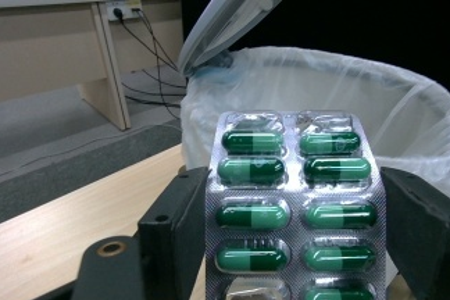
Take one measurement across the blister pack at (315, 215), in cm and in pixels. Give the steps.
Physical span ≈ 5.2 cm
Edge pixels: (206, 215), (385, 215)
Span in the image = 385 − 206 = 179 px
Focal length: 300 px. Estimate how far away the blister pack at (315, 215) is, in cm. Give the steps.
Distance = focal length × physical span ÷ span in the image = 300 × 5.2 ÷ 179 = 8.7 cm
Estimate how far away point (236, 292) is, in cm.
8.5
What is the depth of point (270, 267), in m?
0.084
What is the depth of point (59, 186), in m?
1.327
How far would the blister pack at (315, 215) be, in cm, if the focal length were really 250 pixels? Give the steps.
Distance = focal length × physical span ÷ span in the image = 250 × 5.2 ÷ 179 = 7.3 cm
